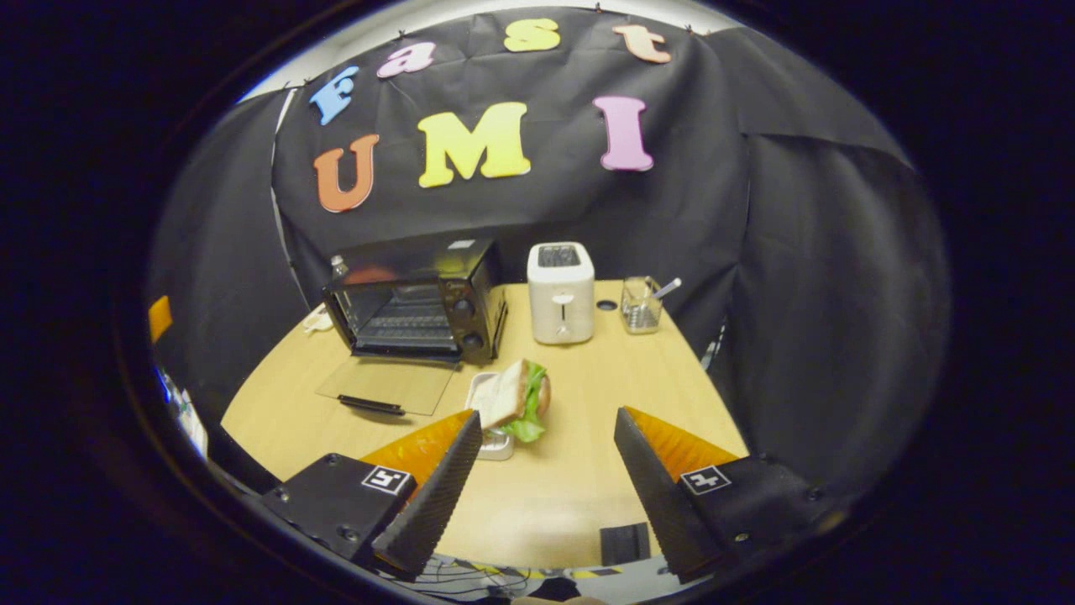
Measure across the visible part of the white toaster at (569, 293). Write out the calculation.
Physical size ≈ 11.2 cm
Endpoints: (529, 293), (593, 293)
Apparent size = 593 − 529 = 64 px
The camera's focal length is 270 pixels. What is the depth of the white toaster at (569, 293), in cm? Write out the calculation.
Depth = focal length × physical size ÷ apparent size = 270 × 11.2 ÷ 64 = 47.2 cm
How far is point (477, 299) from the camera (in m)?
0.404
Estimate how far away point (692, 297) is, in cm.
82.3
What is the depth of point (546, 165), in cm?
66.5
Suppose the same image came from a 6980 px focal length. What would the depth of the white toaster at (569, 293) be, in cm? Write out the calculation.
Depth = focal length × physical size ÷ apparent size = 6980 × 11.2 ÷ 64 = 1221.5 cm
